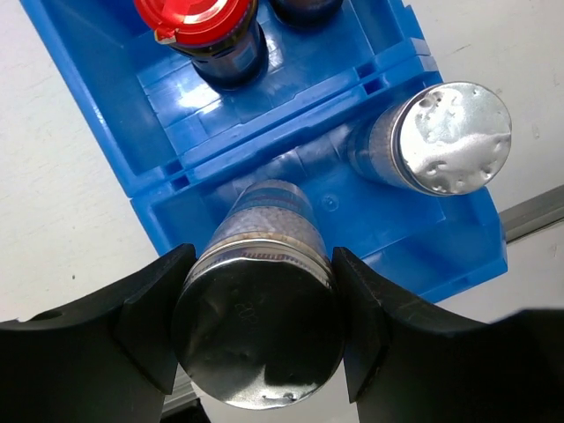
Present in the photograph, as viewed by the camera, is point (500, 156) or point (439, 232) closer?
point (500, 156)

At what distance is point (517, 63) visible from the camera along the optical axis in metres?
0.310

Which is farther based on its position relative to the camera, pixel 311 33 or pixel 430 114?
pixel 311 33

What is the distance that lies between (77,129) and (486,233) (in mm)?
373

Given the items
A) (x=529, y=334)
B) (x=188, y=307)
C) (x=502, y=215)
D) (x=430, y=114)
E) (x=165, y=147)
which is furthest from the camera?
(x=502, y=215)

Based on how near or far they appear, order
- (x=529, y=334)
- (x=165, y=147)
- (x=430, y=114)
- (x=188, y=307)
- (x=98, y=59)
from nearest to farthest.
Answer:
(x=529, y=334), (x=188, y=307), (x=430, y=114), (x=98, y=59), (x=165, y=147)

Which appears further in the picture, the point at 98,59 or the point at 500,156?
the point at 98,59

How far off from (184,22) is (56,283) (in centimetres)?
30.1

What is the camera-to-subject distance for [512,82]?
31.2cm

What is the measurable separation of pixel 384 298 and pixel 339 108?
0.154 meters

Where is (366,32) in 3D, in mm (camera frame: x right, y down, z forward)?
(81, -162, 305)

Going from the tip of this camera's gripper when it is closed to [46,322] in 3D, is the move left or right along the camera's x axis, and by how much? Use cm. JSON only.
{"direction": "left", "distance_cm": 3.9}

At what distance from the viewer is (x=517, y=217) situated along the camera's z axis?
1.083ft

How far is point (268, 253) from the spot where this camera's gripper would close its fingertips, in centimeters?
4.6

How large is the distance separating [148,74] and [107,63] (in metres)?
0.058

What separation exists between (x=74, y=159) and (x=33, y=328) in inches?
12.87

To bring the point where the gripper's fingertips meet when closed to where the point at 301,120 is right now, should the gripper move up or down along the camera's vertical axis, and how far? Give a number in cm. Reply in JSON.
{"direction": "up", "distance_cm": 7.6}

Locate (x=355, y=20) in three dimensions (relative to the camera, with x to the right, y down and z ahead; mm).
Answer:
(72, -173, 306)

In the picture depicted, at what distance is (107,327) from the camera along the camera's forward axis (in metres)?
0.074

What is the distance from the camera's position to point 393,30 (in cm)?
26.6

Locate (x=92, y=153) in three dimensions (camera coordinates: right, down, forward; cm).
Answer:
(-17.7, -5.9, 33.2)

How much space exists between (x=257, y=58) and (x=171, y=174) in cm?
13.0

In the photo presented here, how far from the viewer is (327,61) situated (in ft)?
1.023

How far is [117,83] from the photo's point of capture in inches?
10.44

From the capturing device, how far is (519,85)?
31.3 cm

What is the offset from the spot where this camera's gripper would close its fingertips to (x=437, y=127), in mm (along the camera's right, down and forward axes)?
(87, -61, 24)

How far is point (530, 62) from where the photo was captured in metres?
0.309
